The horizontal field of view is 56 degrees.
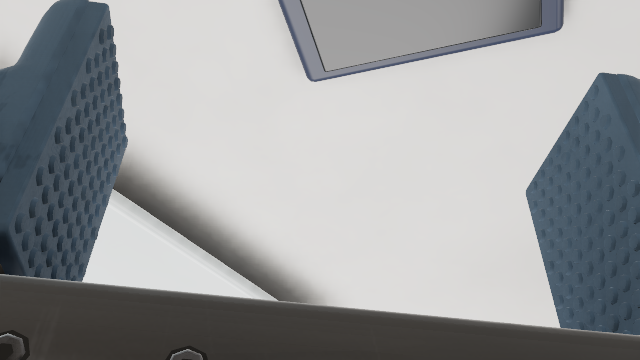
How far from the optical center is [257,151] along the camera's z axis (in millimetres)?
374

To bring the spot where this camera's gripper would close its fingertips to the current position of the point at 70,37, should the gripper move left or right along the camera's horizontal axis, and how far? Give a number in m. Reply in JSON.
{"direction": "left", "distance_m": 0.048}

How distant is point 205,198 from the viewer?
0.409 m

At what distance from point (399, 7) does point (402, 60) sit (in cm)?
3.2

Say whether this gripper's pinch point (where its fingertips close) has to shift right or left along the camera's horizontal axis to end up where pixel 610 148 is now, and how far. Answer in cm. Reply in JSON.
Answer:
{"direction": "right", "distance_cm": 4.9}

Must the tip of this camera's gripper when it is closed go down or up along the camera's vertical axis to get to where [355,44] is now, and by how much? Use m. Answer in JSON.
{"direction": "up", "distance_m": 0.052}

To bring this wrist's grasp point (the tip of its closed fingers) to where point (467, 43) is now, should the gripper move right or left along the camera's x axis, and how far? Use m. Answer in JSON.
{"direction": "right", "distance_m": 0.067}

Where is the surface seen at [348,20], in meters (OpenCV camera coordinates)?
(0.014, -0.076, 0.289)

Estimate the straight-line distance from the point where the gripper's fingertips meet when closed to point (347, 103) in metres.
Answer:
0.215

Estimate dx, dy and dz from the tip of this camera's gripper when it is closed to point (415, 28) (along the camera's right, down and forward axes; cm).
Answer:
(4.0, -5.8, 16.1)

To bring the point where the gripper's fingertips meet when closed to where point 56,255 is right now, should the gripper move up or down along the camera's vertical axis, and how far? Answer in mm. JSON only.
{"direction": "down", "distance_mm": 27}

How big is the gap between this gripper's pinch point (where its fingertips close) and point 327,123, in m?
0.225

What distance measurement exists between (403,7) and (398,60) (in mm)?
31

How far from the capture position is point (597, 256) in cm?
11.3

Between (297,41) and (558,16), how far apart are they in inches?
4.91

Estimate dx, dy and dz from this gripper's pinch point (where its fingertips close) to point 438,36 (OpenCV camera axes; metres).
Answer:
(0.052, -0.055, 0.165)

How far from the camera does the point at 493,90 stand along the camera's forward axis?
0.334m

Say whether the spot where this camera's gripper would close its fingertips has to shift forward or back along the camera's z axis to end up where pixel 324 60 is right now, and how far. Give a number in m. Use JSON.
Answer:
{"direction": "forward", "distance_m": 0.177}

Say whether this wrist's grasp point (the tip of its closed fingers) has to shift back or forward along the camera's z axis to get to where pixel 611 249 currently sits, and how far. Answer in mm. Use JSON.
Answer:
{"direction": "back", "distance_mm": 21}

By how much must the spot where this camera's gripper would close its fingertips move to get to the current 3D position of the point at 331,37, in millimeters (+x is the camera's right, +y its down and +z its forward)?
(0, -54, 166)
